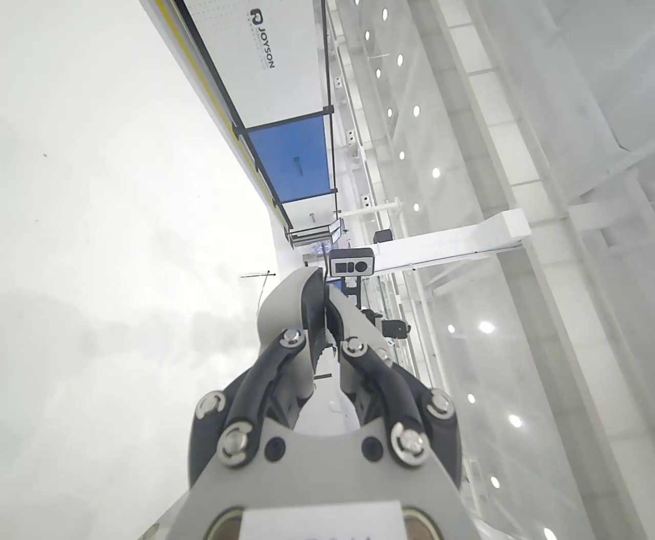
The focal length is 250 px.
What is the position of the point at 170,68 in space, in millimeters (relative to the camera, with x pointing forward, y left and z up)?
(339, 233, 325)

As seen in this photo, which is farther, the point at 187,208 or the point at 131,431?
the point at 187,208

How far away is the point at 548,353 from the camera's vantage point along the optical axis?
341.6 cm

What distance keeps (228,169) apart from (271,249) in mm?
269

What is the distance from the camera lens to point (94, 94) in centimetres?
20.4

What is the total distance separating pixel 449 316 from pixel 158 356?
5873mm

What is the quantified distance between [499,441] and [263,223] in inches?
219.52

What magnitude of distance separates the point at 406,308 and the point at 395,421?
6361 mm

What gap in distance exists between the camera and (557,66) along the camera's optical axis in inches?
117.75

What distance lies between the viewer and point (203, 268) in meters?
0.33

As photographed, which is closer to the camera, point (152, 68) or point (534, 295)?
point (152, 68)

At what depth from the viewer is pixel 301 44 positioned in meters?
1.78

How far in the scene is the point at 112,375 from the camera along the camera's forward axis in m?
0.18

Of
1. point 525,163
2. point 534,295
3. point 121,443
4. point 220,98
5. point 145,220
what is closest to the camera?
point 121,443

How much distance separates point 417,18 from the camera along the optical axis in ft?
16.02

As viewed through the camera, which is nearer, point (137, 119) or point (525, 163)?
point (137, 119)

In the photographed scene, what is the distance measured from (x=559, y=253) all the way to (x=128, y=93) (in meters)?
5.38

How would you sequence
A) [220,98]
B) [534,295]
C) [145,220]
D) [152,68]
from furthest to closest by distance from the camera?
[534,295] > [220,98] > [152,68] > [145,220]

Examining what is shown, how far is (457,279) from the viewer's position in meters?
5.03

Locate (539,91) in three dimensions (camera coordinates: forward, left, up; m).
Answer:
(3.338, -3.177, 2.904)

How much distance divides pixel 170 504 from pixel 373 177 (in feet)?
23.49

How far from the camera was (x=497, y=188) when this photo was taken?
15.240 feet

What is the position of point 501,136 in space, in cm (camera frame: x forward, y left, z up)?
(416.8, -320.5, 274.3)
